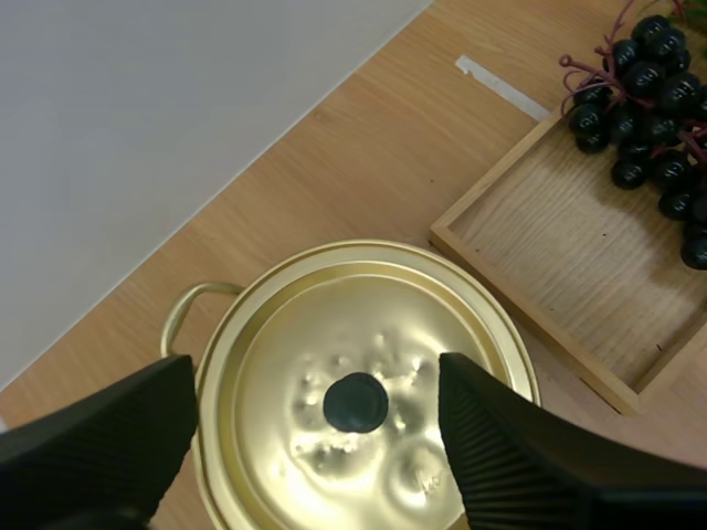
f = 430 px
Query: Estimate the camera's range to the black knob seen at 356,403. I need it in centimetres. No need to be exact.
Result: Maybe 18 centimetres.
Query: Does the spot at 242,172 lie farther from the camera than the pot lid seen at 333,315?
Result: yes
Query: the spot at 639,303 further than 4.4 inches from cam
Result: yes
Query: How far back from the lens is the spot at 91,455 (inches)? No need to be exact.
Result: 3 inches.
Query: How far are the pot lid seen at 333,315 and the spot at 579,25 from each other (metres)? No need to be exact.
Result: The distance is about 0.31 metres.
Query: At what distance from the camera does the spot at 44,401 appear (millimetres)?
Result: Roughly 316 millimetres from the viewpoint.
